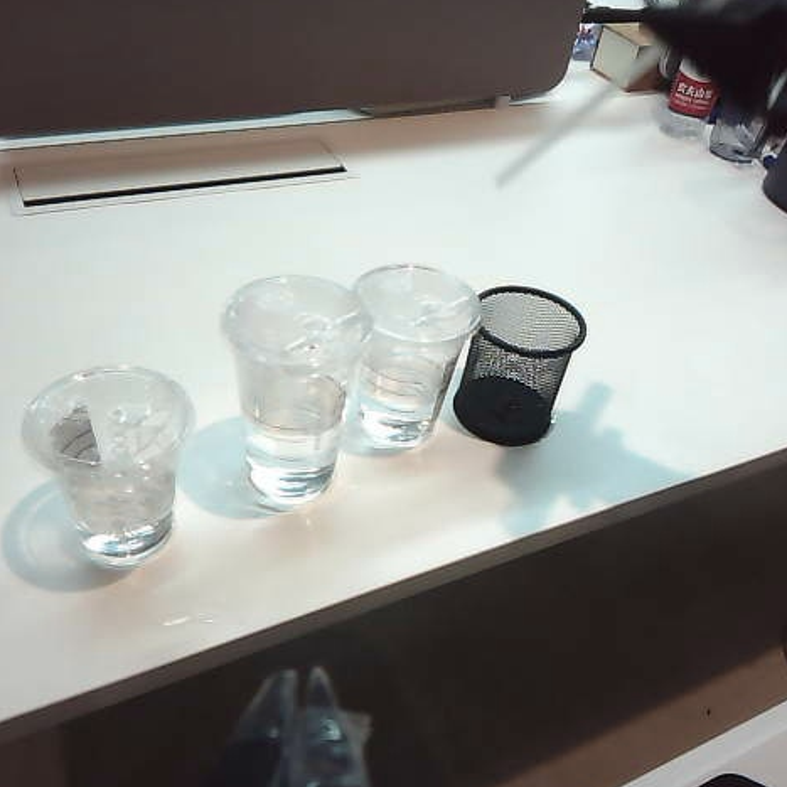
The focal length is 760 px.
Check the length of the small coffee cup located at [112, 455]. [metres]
~0.120 metres.

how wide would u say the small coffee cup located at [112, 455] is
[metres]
~0.084 metres.

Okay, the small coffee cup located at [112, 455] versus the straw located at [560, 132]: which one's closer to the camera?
The small coffee cup.

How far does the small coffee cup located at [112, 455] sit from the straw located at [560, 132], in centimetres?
~90.3 centimetres.

